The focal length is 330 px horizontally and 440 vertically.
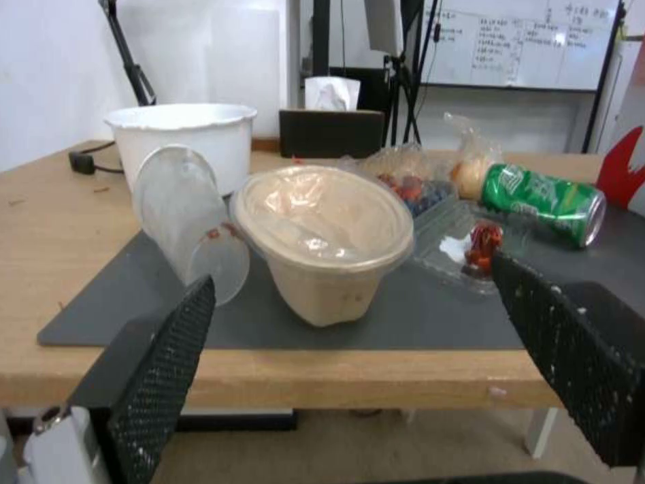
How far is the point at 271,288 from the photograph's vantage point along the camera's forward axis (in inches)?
13.44

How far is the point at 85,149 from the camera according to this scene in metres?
0.77

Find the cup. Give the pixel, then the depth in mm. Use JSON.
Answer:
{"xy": [183, 218], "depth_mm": 300}

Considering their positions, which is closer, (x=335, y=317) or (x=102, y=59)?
(x=335, y=317)

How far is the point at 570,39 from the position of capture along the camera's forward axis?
2.40 m

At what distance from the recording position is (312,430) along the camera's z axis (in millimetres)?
1171

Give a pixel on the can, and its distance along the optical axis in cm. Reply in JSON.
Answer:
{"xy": [547, 201], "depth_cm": 43.6}

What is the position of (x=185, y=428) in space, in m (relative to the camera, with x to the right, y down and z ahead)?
(-0.484, 0.494, 1.154)

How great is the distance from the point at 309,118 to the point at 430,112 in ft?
7.30

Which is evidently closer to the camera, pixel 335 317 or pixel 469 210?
pixel 335 317

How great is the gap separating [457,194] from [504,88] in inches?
96.39

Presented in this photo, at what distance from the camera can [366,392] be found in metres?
0.27

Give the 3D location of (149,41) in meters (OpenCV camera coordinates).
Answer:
(-0.409, -0.355, 0.775)

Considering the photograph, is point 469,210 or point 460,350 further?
point 469,210

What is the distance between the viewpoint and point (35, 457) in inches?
2.42

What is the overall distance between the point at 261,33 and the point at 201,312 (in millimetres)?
747

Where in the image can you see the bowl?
[322,235]

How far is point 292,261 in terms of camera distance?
0.780 feet

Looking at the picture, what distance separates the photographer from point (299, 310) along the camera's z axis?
29.7cm

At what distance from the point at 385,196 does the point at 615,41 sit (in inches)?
121.66
